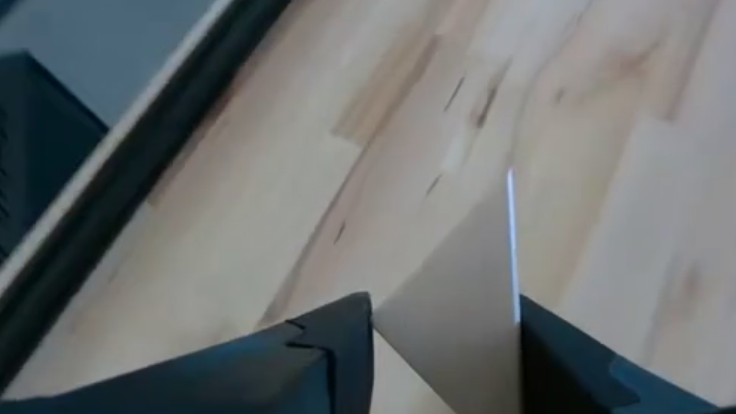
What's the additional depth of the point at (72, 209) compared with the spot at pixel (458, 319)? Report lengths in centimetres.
17.3 cm.
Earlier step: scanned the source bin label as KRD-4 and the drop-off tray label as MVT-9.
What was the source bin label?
KRD-4
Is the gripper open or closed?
It is closed on something held between its fingers.
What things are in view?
Gripper fingers, a pale pointed object, a wooden surface, a dark box-like object
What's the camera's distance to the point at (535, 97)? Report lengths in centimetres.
28.6 cm.
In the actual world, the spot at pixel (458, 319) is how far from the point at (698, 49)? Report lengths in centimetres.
29.5 cm.
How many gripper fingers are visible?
Two
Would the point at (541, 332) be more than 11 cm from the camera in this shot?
No.
